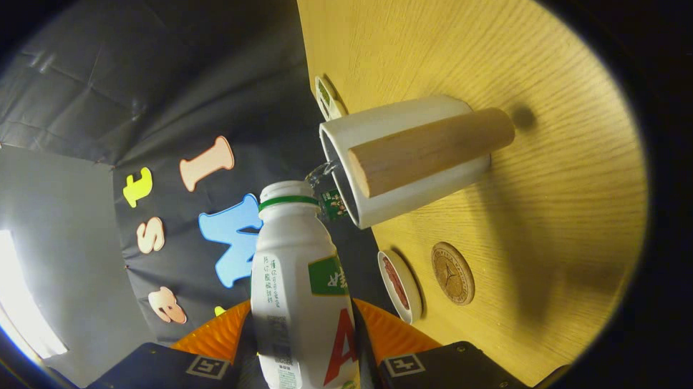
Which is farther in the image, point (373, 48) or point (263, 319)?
point (373, 48)

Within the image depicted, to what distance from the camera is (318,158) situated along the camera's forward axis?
802 mm

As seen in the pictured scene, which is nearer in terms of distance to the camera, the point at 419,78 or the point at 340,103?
the point at 419,78

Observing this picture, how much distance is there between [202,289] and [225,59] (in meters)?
1.036

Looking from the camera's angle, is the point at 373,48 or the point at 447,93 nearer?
the point at 447,93

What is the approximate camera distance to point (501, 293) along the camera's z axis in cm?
14.3

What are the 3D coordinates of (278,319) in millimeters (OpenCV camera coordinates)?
(-29, 67, 90)

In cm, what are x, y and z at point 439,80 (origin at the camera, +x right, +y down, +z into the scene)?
(6.8, -9.2, 13.8)

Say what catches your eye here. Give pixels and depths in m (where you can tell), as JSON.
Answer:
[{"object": "white plastic bottle", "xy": [303, 299], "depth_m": 0.095}, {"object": "wooden table", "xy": [488, 36]}, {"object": "white cup", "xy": [402, 157]}, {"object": "thick wooden handle", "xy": [429, 148]}, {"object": "round wooden coaster", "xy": [454, 272], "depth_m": 0.224}, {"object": "thin clear stream", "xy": [321, 173]}]

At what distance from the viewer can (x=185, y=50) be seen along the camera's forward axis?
0.511 meters

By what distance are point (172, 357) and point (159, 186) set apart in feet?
3.573

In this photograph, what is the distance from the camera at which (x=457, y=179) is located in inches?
4.92

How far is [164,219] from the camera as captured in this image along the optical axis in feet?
2.589

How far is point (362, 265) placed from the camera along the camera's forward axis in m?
0.731

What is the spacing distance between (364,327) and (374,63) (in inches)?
10.41

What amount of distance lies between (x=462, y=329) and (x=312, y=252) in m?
0.254

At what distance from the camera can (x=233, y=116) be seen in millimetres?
819

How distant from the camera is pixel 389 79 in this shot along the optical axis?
0.208 m
